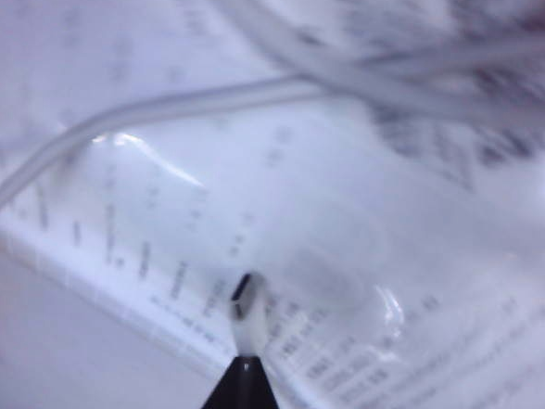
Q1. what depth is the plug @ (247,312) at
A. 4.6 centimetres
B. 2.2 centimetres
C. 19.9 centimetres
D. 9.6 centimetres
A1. D

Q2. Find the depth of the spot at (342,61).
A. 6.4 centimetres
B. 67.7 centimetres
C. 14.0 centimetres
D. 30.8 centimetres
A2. A

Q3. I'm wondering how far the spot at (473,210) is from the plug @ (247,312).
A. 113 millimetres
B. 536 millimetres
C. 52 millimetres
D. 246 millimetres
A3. C

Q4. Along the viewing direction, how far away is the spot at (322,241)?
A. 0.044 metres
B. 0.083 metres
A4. B

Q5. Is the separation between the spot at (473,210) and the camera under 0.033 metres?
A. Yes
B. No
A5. B

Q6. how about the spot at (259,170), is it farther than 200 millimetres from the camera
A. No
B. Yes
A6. A

